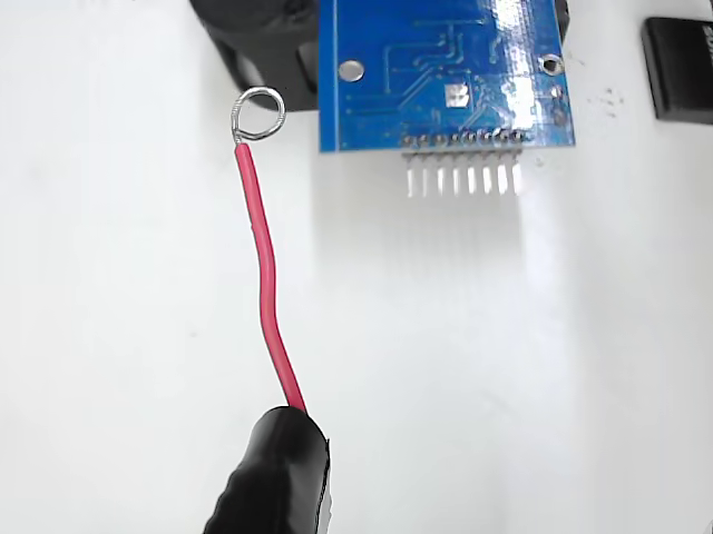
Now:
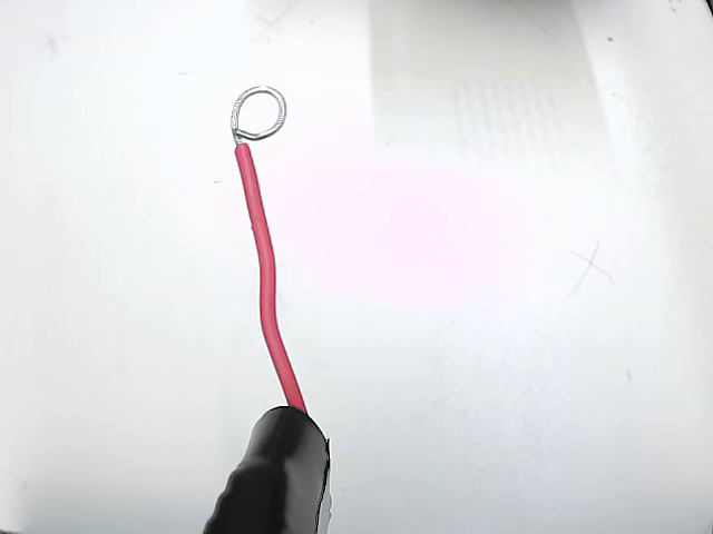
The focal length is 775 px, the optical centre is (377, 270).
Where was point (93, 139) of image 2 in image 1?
[87, 293]
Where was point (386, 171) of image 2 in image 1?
[325, 328]
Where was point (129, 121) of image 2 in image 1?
[115, 276]
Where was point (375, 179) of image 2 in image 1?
[317, 336]
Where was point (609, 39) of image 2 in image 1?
[540, 164]
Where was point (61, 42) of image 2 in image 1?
[46, 186]
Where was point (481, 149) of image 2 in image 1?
[407, 302]
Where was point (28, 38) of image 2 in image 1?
[17, 178]
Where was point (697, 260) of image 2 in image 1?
[594, 397]
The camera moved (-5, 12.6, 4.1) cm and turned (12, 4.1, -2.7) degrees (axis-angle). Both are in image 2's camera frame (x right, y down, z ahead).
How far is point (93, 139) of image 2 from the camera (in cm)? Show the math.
In image 1: (87, 293)
Lens distortion: too large to triangulate
Depth ≈ 28.1 cm
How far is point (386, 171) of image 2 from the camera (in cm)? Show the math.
In image 1: (325, 328)
Lens distortion: small
Corrected for the turn = (325, 328) rotated by (-12, -4.1, 2.7) degrees = (259, 493)
Parallax in y = 493 - 171 = 322 px
Pixels from centre = 493 - 270 = 223 px
Depth = (focal length · move down - pixels from centre · move ahead) / parallax = (775 · 12.6 - 223 · 4.1) / 322 = (9765 - 914.3) / 322 = 8850.7 / 322 = 27.5 cm
